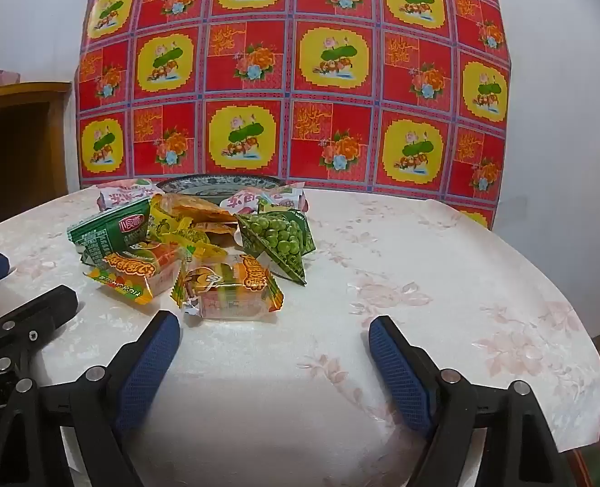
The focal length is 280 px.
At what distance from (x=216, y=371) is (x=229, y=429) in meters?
0.028

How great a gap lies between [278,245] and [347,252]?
69mm

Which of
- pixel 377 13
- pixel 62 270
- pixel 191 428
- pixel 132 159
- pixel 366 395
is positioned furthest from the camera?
pixel 132 159

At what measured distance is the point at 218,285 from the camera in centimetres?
12.1

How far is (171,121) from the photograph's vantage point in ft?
1.385

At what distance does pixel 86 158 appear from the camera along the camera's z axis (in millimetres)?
437

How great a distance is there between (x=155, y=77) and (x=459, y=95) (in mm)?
547

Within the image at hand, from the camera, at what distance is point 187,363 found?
3.96 inches

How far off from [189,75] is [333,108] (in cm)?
25.4

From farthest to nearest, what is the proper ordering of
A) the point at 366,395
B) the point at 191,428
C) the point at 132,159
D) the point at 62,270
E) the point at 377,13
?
the point at 132,159 > the point at 377,13 > the point at 62,270 > the point at 366,395 > the point at 191,428

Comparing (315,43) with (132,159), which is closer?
(315,43)

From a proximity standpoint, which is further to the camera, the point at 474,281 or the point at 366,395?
the point at 474,281

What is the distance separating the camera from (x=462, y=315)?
13.8 centimetres

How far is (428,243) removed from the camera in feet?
0.778

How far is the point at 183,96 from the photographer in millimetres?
405

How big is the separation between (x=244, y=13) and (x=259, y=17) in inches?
1.07

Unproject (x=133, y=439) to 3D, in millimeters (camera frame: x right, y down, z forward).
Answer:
(-53, 65, 62)

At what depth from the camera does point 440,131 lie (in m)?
0.422

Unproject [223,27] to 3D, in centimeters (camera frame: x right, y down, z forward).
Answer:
(-12.1, -37.0, 35.6)

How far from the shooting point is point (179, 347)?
0.108 m

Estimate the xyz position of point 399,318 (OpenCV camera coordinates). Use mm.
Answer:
(54, 40, 139)

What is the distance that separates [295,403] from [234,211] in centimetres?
17.4
